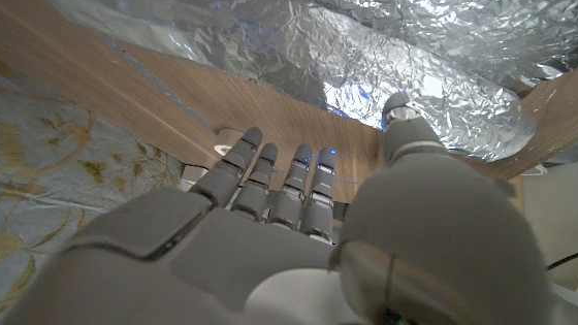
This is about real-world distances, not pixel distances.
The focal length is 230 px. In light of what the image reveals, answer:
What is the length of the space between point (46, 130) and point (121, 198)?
16.3 centimetres

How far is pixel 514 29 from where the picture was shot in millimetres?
140

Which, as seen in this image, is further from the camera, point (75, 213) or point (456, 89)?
point (75, 213)

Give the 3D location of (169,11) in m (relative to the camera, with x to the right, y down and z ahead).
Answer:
(-0.064, -0.075, 0.129)

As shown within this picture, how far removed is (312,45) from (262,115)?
18.9 centimetres

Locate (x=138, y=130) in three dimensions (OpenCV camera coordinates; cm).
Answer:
(-32.5, -6.3, 51.2)

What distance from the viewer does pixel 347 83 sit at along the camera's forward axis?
0.147 metres

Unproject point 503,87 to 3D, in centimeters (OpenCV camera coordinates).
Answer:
(16.3, -5.3, 17.1)

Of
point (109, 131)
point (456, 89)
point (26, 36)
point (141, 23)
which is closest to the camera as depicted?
point (141, 23)

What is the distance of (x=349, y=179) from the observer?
1.573 ft

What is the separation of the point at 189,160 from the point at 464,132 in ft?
2.157

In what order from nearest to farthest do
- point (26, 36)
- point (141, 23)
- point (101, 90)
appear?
point (141, 23), point (26, 36), point (101, 90)

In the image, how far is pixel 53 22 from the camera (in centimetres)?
24.9

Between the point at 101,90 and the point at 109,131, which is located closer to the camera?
the point at 101,90

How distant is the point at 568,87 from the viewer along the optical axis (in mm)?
166

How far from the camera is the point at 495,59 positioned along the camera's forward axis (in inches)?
6.32

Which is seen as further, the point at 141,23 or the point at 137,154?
the point at 137,154

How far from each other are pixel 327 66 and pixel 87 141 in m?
0.513

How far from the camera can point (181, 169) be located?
2.306ft

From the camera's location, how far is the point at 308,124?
0.311 metres

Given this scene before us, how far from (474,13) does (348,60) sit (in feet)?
0.262

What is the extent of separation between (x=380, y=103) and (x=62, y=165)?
1.697ft

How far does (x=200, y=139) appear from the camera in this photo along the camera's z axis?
476mm
